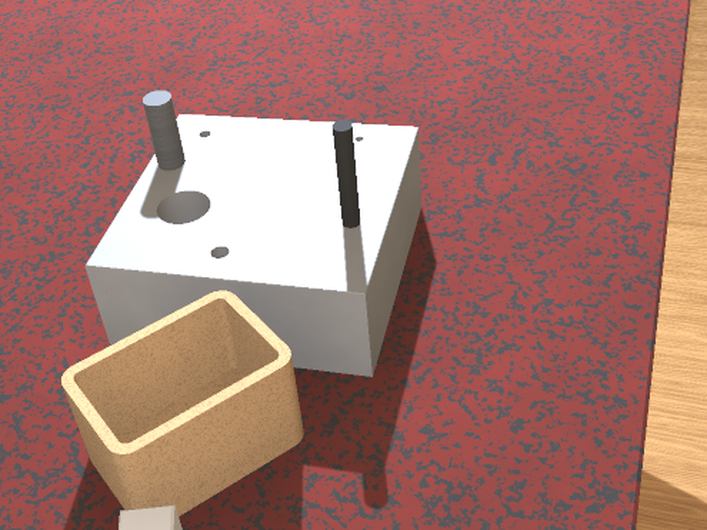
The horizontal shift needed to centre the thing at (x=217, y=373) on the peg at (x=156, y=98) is 16.2 centimeters.
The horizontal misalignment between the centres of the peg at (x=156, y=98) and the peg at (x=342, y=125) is 12.3 centimeters.
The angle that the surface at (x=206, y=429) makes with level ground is 90°.
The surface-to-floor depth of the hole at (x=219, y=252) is 0.6 centimeters.
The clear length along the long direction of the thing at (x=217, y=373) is 8.3 centimeters.
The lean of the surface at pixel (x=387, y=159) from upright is 90°.
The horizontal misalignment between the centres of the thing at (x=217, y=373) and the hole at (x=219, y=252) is 7.8 centimeters.
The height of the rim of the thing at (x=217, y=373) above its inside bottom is 5.0 centimeters.
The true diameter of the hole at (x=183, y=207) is 3.0 centimeters.
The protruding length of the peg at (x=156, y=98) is 4.3 centimeters.
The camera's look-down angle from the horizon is 41°.
